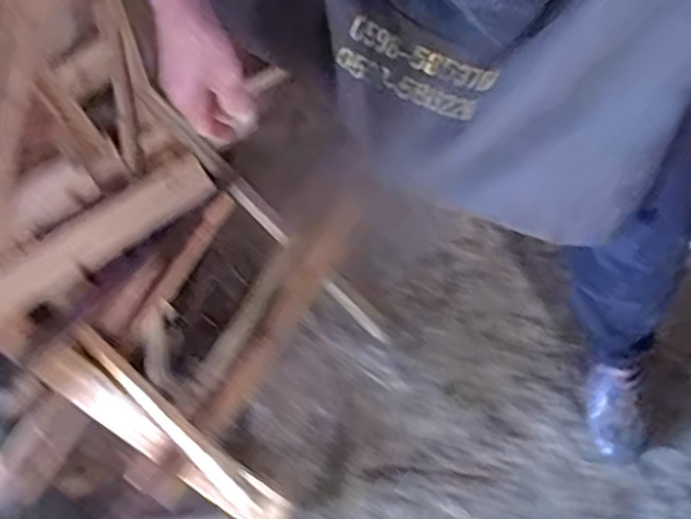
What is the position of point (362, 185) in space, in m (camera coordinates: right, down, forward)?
(0.024, -0.106, 0.936)

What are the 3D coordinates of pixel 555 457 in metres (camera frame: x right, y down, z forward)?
(0.282, 0.266, 0.894)

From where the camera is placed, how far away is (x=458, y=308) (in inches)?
37.70

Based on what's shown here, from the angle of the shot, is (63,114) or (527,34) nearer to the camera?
(527,34)

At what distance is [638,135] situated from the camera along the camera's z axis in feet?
1.632

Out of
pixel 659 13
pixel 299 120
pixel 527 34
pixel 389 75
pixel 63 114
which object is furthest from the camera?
pixel 299 120

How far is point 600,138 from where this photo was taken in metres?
0.505

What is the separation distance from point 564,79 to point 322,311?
531 millimetres

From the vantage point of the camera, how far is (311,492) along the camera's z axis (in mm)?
868

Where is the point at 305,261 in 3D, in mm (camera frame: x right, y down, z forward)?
(-55, 2, 896)

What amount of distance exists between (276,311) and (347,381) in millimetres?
151

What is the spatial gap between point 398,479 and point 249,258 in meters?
0.370

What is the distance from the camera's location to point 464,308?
957 mm

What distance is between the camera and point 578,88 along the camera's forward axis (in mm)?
485

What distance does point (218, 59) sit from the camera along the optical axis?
1.584 ft

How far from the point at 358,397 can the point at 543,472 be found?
26.4 cm

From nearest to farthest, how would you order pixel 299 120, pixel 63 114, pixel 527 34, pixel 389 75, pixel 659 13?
1. pixel 659 13
2. pixel 527 34
3. pixel 389 75
4. pixel 63 114
5. pixel 299 120

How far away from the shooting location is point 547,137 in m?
0.519

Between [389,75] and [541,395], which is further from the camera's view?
[541,395]

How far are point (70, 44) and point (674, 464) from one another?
1060 millimetres

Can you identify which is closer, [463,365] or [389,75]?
[389,75]

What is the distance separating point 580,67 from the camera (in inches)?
18.73

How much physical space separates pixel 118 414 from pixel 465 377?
47.0cm
